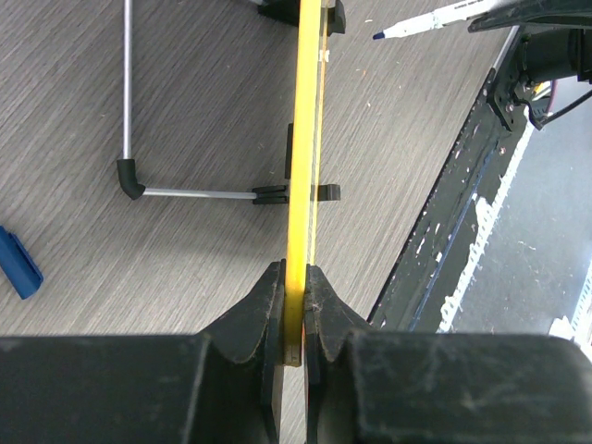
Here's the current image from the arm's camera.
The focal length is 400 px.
[request] Distance of pixel (551, 101) from the lens?
[reply] Around 59.2 centimetres.
[request] Distance of pixel (300, 282) from the lens?
[reply] Around 12.2 centimetres.
[request] Distance of pixel (261, 78) from the lens?
[reply] Around 31.0 centimetres.
[request] Distance of pixel (167, 240) from the lens?
[reply] Around 27.7 centimetres.
[request] Distance of pixel (339, 264) from the lens?
[reply] Around 37.1 centimetres.
[request] Distance of pixel (291, 40) from the lens?
[reply] Around 32.4 centimetres.
